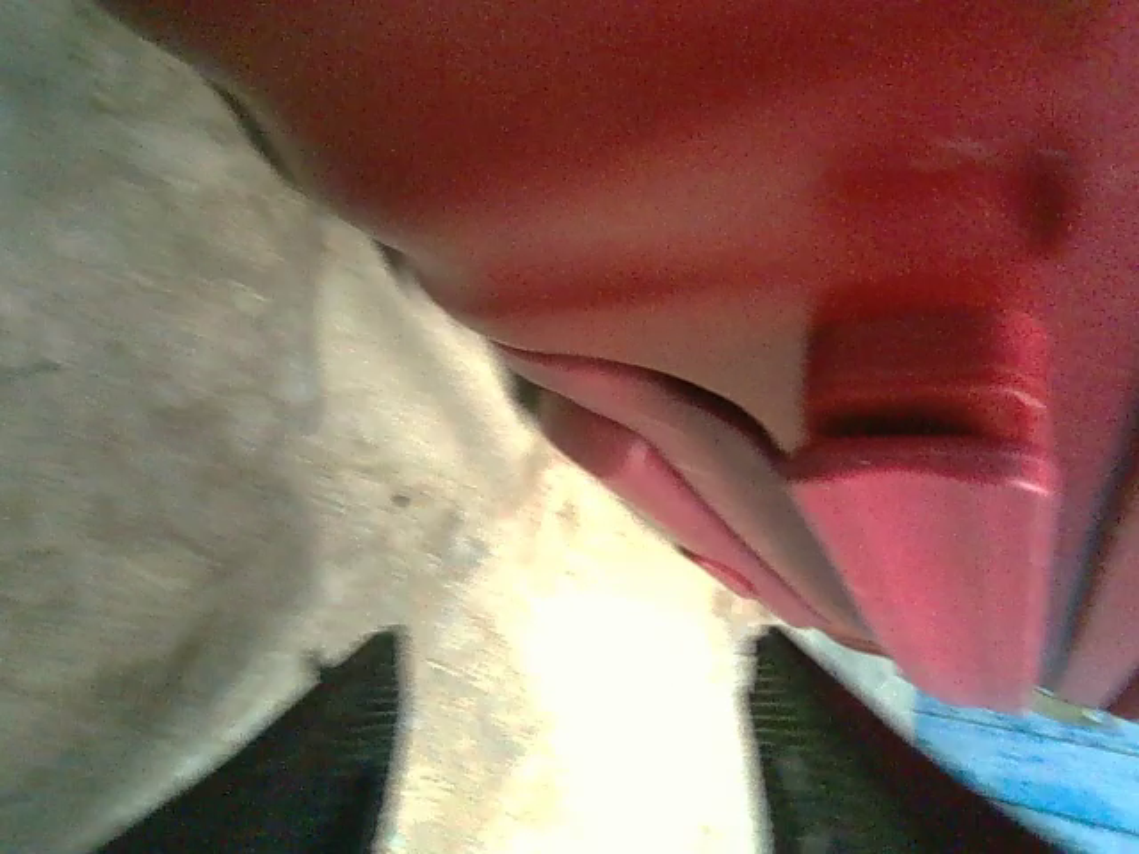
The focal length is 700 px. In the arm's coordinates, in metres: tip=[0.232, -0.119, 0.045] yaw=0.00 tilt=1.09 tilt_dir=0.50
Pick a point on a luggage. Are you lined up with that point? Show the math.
Luggage: at (714, 196)
Where the gripper would land, going straight down: (373, 623)
Error right in the image ≈ -0.014 m (measured parallel to the ground, though from here the point appears right of the landing spot)
Error up in the image ≈ 0.057 m
Image right, in the arm's axes = (cos(yaw), sin(yaw)) = (cos(0.00), sin(0.00)) = (1.000, 0.000)
Image up, in the arm's axes = (-sin(yaw), cos(yaw)) = (0.000, 1.000)
Move = error right * image right + error up * image up = -0.014 * (1.000, 0.000) + 0.057 * (0.000, 1.000) = (-0.014, 0.057) m
Target = tip + move = (0.232, -0.119) + (-0.014, 0.057) = (0.218, -0.062) m
Length of the move = sqrt((-0.014)^2 + 0.057^2) = 0.059 m
Lined up (within 0.02 m)? 0.059 >= 0.02, so no
